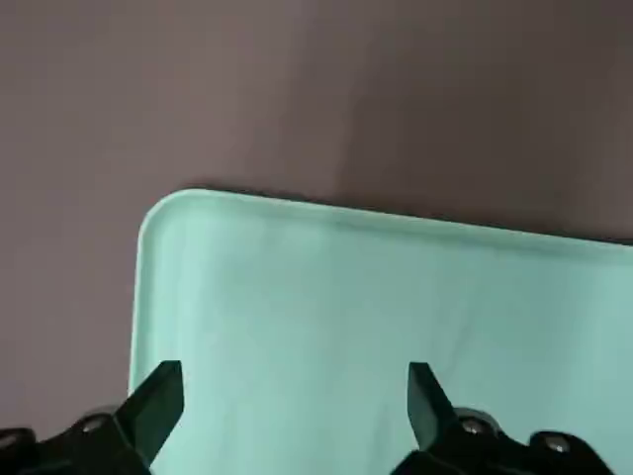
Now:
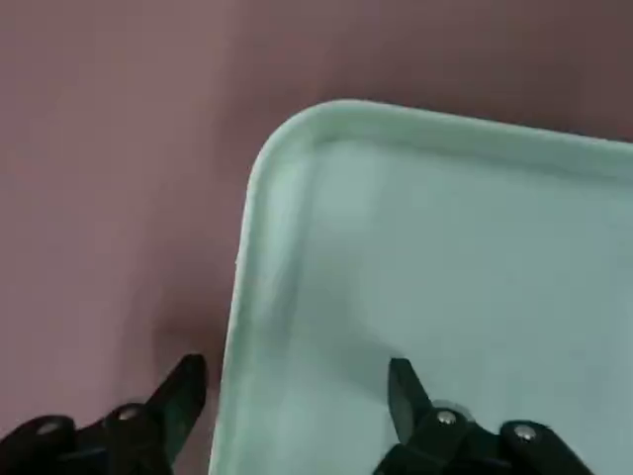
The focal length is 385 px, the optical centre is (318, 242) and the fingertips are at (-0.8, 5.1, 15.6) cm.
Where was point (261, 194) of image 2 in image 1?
[149, 243]
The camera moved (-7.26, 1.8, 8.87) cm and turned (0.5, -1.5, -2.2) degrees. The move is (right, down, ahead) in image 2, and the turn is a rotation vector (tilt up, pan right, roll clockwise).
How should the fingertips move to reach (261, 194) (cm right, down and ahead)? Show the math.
Match in image 1: (149, 243)
Lens distortion: small
With the camera's turn undone = (149, 243) rotated by (-0.5, 1.5, 2.2) degrees = (161, 240)
Disparity in x = 161 − 261 = -100 px
Pixels from centre = 161 − 318 = -157 px
Depth = (focal length × move right − pixels from centre × move ahead) / disparity = (385 × (-7.26) − (-157) × 8.87) / (-100) = (-2795.1 − (-1392.59)) / (-100) = -1402.51 / (-100) = 14.0 cm
Right of the camera = (x − centre x) × depth / focal length = (261 − 318) × 14.0 / 385 = -2.1 cm
Down from the camera = (y − centre y) × depth / focal length = (194 − 242) × 14.0 / 385 = -1.7 cm
From the fingertips = (right, down, depth) − fingertips = (-2.1, -1.7, 14.0) − (-0.8, 5.1, 15.6) = (-1.3, -6.8, -1.6) cm
Is that point where the fingertips would close? no
